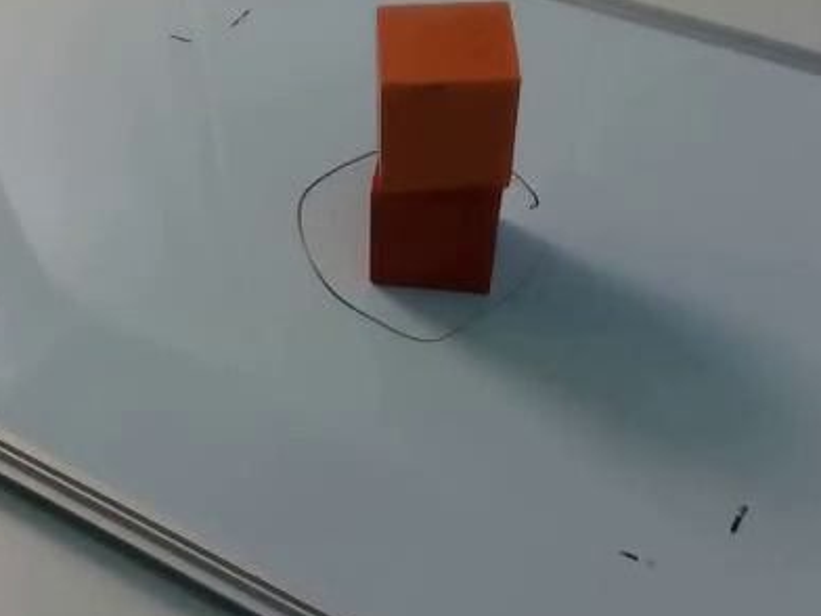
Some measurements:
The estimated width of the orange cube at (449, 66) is 4.9 centimeters.
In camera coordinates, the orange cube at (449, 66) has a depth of 45.5 centimeters.
